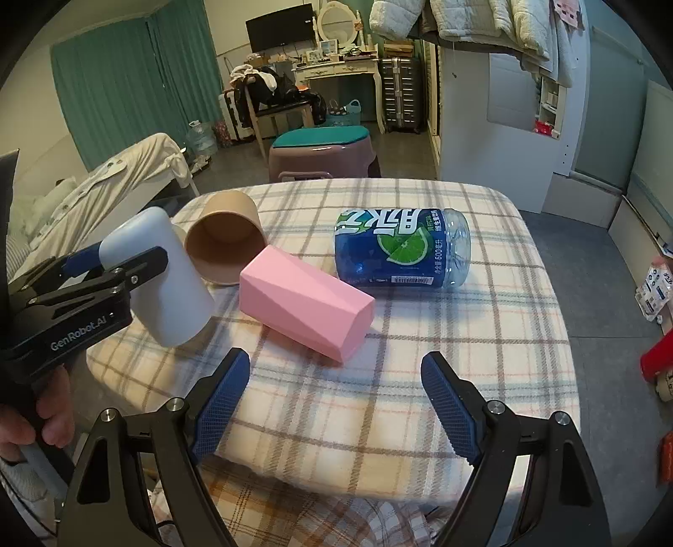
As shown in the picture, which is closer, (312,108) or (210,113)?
(312,108)

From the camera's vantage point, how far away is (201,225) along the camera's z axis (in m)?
0.253

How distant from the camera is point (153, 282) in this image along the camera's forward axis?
15.2 cm

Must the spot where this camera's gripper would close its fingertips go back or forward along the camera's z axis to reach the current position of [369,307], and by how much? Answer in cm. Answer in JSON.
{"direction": "forward", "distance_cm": 5.2}

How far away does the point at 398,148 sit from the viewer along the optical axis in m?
1.702

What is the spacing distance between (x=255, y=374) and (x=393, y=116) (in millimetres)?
2299

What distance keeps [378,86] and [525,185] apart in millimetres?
1446

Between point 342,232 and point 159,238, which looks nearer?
point 159,238

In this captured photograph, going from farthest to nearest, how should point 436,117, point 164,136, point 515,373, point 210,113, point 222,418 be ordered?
1. point 210,113
2. point 436,117
3. point 164,136
4. point 515,373
5. point 222,418

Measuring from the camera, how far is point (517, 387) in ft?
0.504

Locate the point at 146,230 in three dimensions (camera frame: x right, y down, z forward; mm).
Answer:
(-131, -36, 141)

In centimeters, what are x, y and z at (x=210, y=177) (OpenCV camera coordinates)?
(-108.2, -90.0, 191.1)

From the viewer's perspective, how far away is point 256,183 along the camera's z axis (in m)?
1.646

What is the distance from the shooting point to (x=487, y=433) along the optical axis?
6.1 cm

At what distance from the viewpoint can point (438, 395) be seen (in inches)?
3.58

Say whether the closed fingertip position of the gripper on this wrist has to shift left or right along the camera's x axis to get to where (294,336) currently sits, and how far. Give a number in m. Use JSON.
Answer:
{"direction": "left", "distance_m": 0.032}

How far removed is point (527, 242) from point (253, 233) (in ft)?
1.094

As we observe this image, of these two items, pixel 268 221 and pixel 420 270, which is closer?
pixel 420 270

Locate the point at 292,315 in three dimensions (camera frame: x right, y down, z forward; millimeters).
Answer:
(-31, 23, 176)

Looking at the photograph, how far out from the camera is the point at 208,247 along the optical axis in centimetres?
28.0

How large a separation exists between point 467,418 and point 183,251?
0.208 meters

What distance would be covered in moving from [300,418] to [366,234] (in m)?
0.148

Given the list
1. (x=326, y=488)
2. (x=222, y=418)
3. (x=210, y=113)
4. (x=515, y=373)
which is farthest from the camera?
(x=210, y=113)

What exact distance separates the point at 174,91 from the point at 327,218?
3885 mm

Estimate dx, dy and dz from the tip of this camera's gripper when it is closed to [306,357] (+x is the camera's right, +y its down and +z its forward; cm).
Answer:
(-2.5, 2.5, 7.6)

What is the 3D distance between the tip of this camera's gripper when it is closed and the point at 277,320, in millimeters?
73

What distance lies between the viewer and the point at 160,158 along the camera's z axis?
1.238 metres
